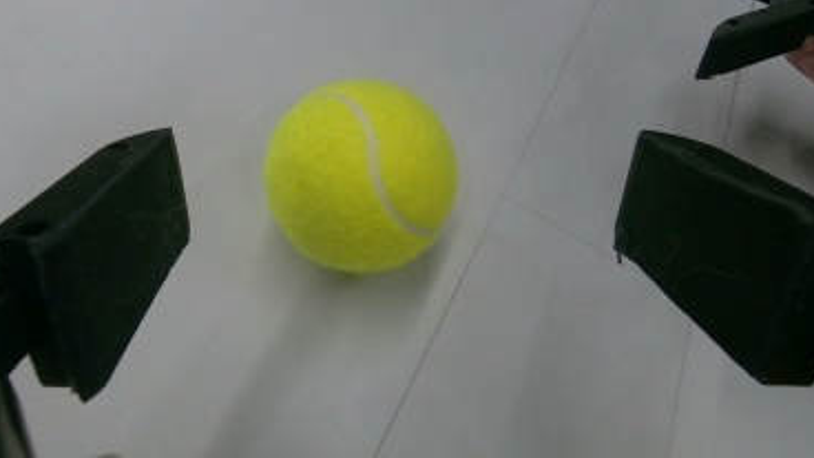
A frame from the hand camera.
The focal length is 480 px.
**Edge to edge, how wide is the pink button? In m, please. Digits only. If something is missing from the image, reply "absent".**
absent

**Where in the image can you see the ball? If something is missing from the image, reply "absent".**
(363, 178)

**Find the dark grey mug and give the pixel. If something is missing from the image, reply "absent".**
absent

